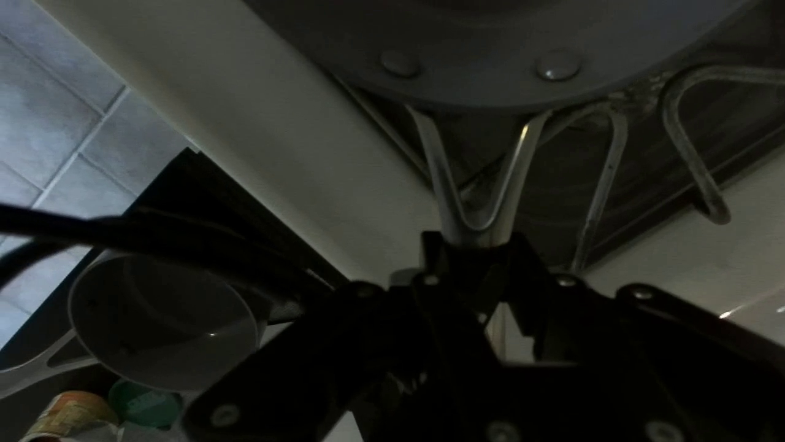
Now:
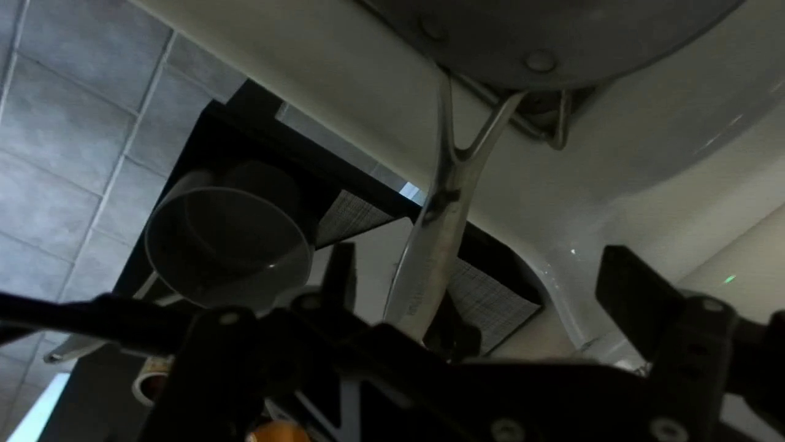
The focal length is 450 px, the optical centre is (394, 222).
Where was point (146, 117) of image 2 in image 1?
[112, 119]
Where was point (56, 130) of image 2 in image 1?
[7, 111]
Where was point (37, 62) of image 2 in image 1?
[4, 38]
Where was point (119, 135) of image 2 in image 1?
[77, 131]
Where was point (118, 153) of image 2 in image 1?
[72, 149]
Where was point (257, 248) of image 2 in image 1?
[199, 312]
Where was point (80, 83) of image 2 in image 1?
[48, 69]
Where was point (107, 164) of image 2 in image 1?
[56, 158]
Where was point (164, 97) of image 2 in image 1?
[137, 103]
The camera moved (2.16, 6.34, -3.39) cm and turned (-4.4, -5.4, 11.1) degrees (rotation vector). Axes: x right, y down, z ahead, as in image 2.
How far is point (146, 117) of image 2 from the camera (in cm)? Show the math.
In image 1: (112, 119)
Lens distortion: small
Without the rotation = (112, 119) rotated by (4.4, 5.4, -11.1) degrees = (147, 139)
Shift in y = 139 - 117 = 22 px
Pixels from centre = 139 - 222 = -83 px
Depth = (focal length × move down - pixels from centre × move ahead) / shift = (450 × 6.34 - (-83) × (-3.39)) / 22 = (2853 - 281.37) / 22 = 2571.63 / 22 = 116.9 cm
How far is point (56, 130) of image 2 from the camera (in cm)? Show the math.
In image 1: (7, 111)
Lens distortion: small
Without the rotation = (7, 111) rotated by (4.4, 5.4, -11.1) degrees = (54, 152)
Shift in y = 152 - 130 = 22 px
Pixels from centre = 152 - 222 = -70 px
Depth = (focal length × move down - pixels from centre × move ahead) / shift = (450 × 6.34 - (-70) × (-3.39)) / 22 = (2853 - 237.3) / 22 = 2615.7 / 22 = 118.9 cm
